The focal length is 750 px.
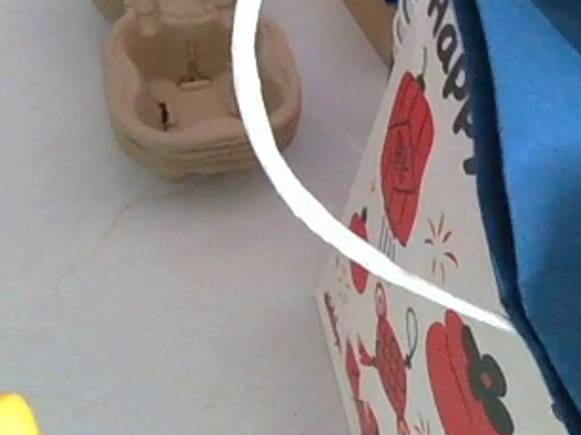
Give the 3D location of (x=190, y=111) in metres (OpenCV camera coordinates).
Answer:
(-0.059, -0.065, 0.463)

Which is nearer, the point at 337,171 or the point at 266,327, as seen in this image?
the point at 266,327

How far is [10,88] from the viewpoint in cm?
49.2

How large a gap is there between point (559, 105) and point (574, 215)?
0.075 ft

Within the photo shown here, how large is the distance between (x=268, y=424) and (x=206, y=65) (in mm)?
216

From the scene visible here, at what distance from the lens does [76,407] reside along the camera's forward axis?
0.40 meters

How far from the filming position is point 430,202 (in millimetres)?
228

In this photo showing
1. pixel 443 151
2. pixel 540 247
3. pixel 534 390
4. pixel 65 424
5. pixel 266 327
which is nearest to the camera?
pixel 540 247

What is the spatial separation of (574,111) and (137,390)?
311 mm

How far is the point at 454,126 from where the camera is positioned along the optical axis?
8.25 inches

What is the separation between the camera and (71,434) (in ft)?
1.28

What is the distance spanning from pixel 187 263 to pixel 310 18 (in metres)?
0.22

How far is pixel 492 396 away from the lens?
20.7 centimetres

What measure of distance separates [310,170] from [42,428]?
209 millimetres

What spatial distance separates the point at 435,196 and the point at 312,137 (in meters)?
0.28

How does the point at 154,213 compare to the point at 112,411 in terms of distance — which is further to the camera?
the point at 154,213

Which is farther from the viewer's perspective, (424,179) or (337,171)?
(337,171)

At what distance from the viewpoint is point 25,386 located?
40.0 centimetres

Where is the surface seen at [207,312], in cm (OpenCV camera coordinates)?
(-4.4, 5.1, 42.9)

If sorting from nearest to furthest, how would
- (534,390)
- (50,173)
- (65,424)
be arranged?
(534,390), (65,424), (50,173)

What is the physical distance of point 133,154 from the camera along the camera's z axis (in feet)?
1.37

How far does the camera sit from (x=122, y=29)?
0.44 m

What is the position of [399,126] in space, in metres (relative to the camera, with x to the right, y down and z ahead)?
(0.037, -0.031, 0.252)
